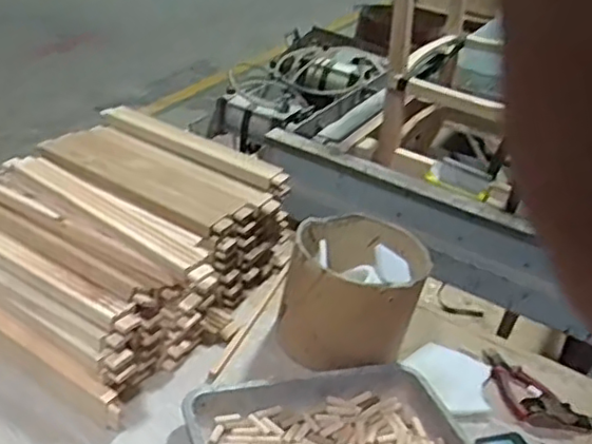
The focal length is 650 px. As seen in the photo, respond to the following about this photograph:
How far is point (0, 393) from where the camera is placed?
2.880 feet

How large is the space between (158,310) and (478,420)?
0.521 meters

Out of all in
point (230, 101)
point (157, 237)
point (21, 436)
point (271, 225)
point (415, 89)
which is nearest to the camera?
point (21, 436)

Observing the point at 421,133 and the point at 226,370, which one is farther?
the point at 421,133

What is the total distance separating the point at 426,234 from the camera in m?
1.614

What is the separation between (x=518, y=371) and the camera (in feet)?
3.812

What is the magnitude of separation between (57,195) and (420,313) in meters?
0.678

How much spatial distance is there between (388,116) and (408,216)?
26.4cm

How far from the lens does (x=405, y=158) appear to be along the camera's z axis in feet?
5.584

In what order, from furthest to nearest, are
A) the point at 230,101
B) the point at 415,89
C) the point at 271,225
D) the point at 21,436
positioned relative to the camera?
the point at 230,101
the point at 415,89
the point at 271,225
the point at 21,436

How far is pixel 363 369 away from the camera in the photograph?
3.370 feet

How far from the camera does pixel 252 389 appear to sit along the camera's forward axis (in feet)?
3.135

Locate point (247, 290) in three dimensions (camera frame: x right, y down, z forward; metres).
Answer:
(-0.093, 0.128, 1.202)

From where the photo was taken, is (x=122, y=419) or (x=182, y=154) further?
(x=182, y=154)

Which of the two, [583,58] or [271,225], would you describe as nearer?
[583,58]

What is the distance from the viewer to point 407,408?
101.8 cm

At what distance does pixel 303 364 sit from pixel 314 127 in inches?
39.30

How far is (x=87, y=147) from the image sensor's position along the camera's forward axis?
121.5cm

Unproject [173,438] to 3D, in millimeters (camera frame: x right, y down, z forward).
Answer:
(-176, 311, 898)

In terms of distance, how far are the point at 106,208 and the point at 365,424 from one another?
20.61 inches

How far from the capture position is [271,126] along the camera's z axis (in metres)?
1.811

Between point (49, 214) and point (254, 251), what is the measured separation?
1.256 feet

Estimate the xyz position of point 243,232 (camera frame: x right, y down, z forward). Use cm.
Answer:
(-9.5, 2.0, 114.0)
